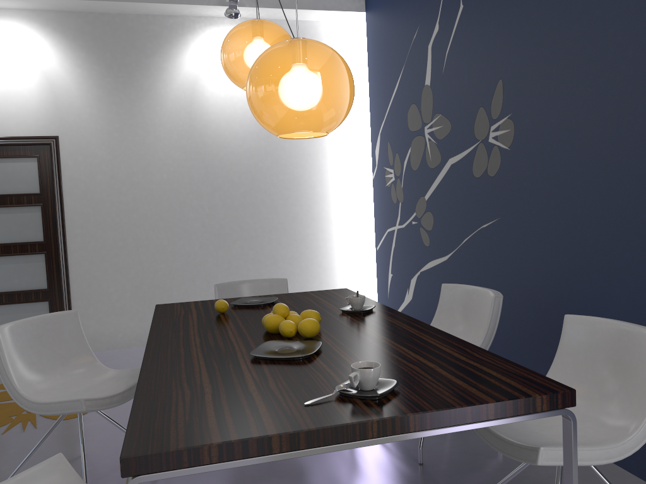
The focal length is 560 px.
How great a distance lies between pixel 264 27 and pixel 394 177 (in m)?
2.81

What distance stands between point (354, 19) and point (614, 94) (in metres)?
3.77

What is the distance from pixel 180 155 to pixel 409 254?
244 centimetres

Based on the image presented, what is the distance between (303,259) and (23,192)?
2.73m

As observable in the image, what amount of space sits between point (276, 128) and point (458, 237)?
252 centimetres

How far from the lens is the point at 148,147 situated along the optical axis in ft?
17.7

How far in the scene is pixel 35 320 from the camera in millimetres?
2806

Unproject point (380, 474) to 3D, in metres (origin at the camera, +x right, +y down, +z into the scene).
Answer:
(0.27, 1.11, 2.66)

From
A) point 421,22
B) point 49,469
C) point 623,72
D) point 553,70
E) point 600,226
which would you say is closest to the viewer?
point 49,469

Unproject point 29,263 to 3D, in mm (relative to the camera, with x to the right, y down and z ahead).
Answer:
(-2743, 203, 5226)

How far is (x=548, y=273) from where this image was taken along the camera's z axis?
3.05 metres

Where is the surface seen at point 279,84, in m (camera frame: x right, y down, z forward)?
(-0.13, -0.47, 1.68)

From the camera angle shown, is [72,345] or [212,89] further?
[212,89]

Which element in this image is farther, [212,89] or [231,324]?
[212,89]

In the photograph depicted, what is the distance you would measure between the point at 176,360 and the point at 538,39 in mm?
2487

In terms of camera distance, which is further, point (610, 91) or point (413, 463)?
point (413, 463)

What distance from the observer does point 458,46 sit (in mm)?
3834

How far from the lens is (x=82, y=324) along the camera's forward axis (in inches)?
210

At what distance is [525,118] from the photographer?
316cm

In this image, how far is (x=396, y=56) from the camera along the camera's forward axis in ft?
16.0

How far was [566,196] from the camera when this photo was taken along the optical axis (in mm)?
2876

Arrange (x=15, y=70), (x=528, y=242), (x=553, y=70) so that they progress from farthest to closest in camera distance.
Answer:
1. (x=15, y=70)
2. (x=528, y=242)
3. (x=553, y=70)

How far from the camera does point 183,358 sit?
77.0 inches
